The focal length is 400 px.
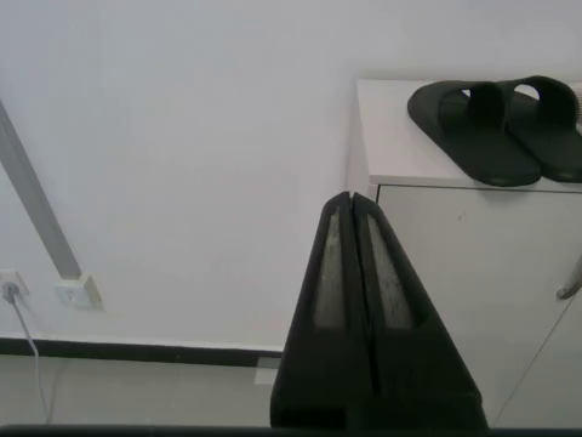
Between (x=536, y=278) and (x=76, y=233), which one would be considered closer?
(x=536, y=278)

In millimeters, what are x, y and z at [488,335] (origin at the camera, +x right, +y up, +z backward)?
(214, -127, -412)

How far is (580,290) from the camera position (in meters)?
0.362

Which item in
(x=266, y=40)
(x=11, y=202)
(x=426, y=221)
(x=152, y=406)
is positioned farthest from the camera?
(x=152, y=406)

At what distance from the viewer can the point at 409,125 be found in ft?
1.214

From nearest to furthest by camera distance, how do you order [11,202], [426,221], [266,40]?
[426,221] < [266,40] < [11,202]

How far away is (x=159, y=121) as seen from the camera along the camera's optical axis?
1.802 ft

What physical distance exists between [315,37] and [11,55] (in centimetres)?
38.2

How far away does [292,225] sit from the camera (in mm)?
634

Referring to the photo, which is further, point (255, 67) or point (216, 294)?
point (216, 294)

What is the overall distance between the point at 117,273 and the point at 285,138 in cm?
41.1

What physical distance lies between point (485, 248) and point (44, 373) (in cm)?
92.5

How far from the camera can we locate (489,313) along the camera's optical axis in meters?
0.388

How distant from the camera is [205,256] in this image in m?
0.687

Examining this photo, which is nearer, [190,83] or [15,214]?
[190,83]

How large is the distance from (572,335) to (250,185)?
0.453m

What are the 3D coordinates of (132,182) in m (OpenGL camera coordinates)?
(-0.238, 0.054, -0.607)

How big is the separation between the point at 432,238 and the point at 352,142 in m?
0.219

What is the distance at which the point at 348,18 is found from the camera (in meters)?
0.461

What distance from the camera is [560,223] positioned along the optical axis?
31.6cm

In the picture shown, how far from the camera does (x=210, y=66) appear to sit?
0.502 m

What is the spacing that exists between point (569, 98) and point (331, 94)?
26.9cm

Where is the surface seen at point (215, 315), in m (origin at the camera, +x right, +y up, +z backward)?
(-0.149, -0.188, -0.780)
